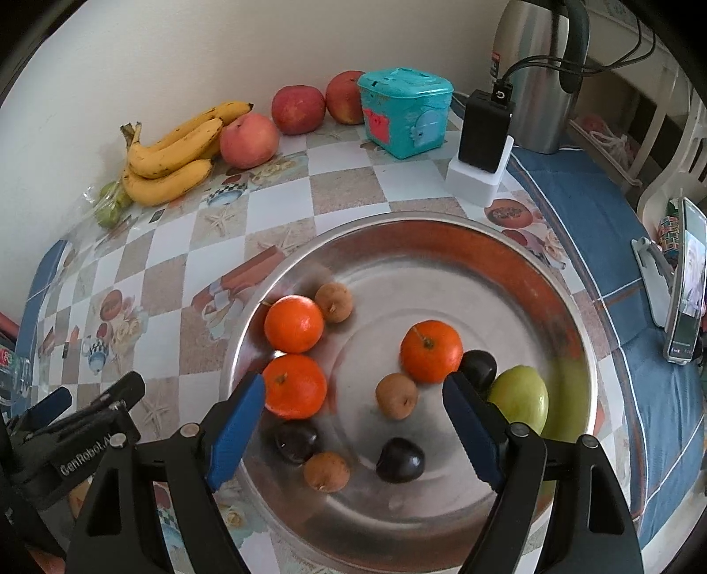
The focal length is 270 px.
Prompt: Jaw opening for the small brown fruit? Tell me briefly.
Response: 0.025 m wide.

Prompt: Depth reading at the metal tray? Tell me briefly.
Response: That's 0.166 m.

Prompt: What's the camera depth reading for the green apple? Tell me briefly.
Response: Around 0.118 m.

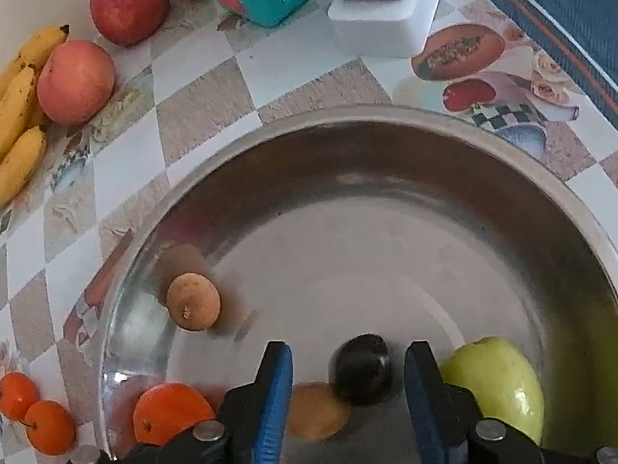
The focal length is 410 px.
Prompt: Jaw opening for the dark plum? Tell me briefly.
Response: 0.022 m wide.

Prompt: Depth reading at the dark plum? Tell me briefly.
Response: That's 0.134 m.

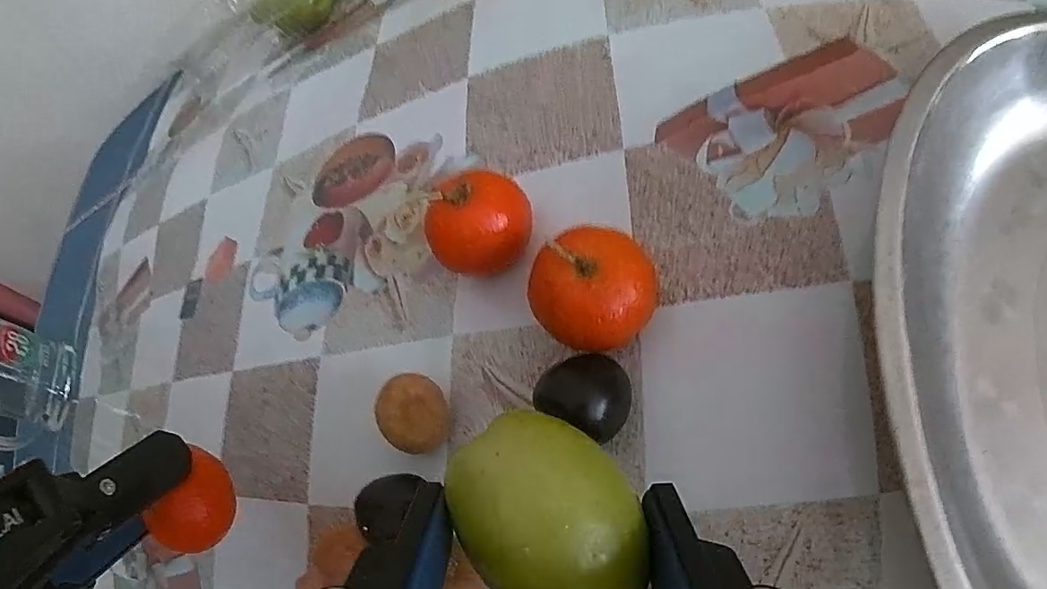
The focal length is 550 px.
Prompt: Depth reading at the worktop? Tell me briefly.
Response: That's 0.145 m.

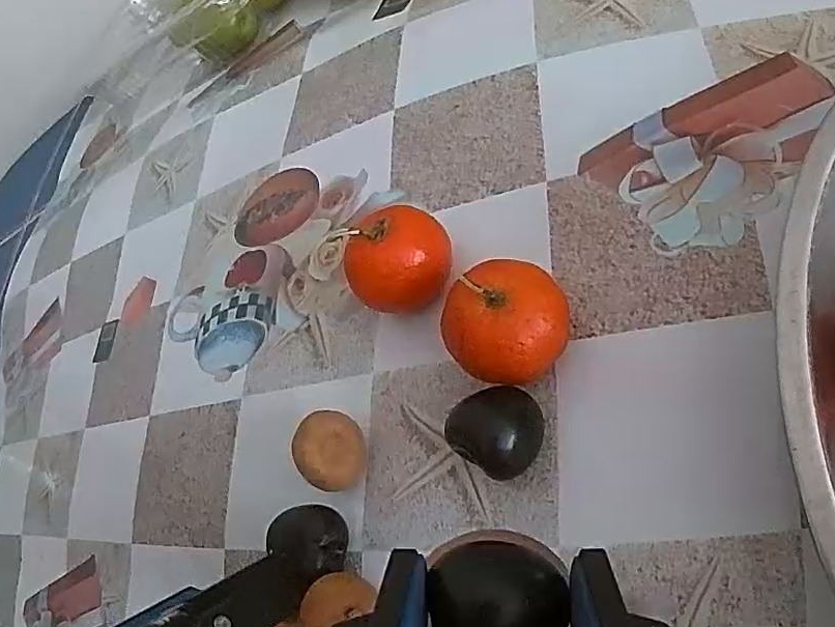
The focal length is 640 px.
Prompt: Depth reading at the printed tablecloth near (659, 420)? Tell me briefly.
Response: That's 0.171 m.

